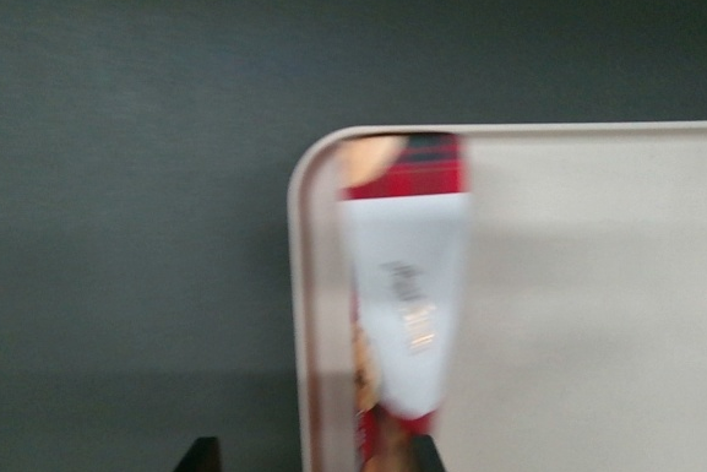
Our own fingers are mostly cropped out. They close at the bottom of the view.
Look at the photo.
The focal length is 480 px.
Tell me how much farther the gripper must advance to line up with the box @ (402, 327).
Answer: Around 6 cm to go.
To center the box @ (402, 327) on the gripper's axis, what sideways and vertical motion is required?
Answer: In the gripper frame, pointing the fingers straight at the box @ (402, 327) calls for a shift of 4 cm to the right and 3 cm up.
